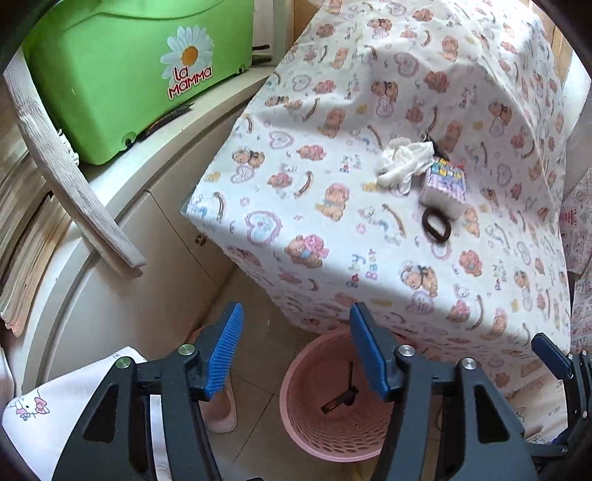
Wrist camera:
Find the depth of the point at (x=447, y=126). It's about 8.4 inches away.
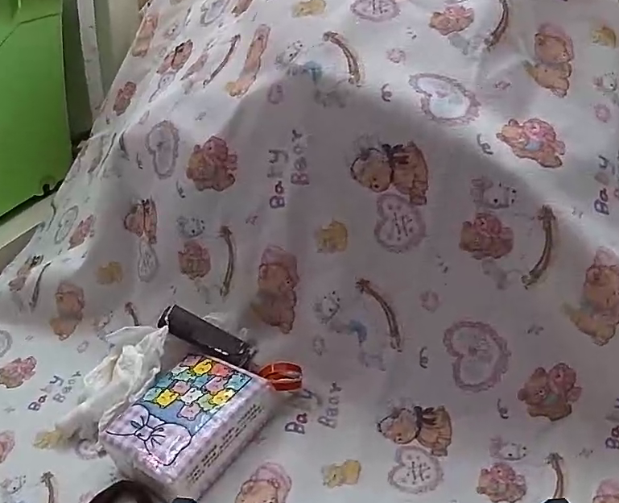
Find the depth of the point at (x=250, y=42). It's about 10.5 inches away.
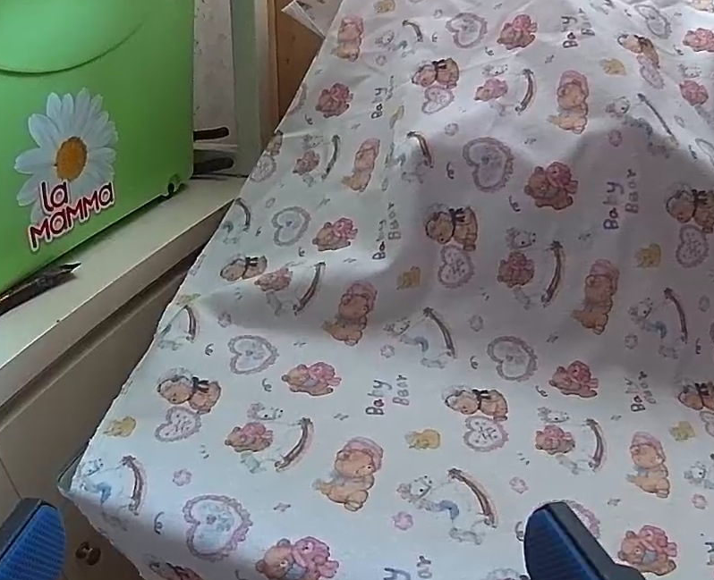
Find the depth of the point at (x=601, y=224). It's about 12.8 inches away.
